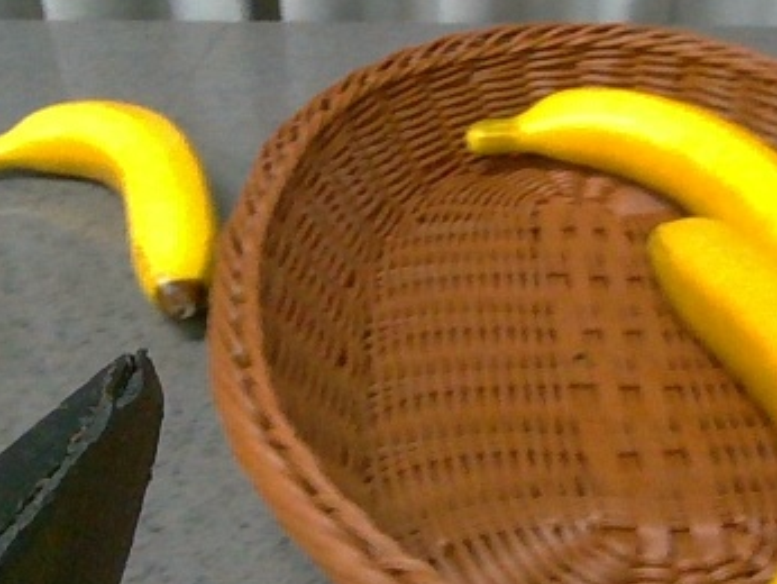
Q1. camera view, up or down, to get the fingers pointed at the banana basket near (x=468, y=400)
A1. down

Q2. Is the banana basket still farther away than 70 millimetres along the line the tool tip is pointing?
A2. yes

